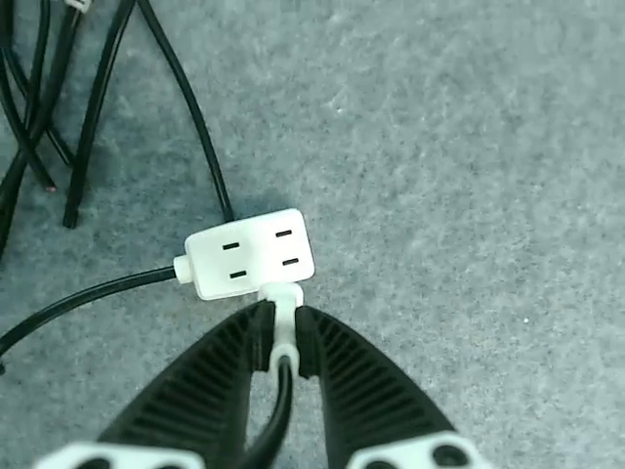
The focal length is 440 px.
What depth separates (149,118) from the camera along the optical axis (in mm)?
193

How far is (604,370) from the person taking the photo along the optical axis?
196mm

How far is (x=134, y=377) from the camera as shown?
0.669 ft

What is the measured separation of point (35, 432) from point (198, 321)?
0.097m

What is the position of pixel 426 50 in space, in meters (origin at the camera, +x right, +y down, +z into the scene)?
(0.043, -0.078, 0.187)

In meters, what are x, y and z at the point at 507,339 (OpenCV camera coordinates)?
(0.081, 0.046, 0.196)

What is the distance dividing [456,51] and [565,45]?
4.6 cm

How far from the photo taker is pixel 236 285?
17.6 centimetres

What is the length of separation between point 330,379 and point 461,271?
11.2cm

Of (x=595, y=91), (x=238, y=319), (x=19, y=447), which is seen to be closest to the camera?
(x=238, y=319)

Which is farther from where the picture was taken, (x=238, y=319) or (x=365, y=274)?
(x=365, y=274)

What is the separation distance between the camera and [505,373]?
7.77 inches

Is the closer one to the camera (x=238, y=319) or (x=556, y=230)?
(x=238, y=319)

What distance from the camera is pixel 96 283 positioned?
0.659ft

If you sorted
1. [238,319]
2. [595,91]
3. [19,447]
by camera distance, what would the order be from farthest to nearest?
1. [19,447]
2. [595,91]
3. [238,319]

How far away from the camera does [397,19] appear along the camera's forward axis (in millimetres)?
187

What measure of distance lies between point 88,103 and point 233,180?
7.2 cm

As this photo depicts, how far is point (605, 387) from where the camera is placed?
0.196 m

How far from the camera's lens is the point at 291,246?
175 mm

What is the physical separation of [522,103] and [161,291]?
0.178 metres

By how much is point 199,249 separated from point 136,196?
1.82 inches

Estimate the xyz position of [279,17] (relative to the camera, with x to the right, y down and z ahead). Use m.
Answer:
(-0.019, -0.093, 0.188)

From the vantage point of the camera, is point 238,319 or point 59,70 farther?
point 59,70
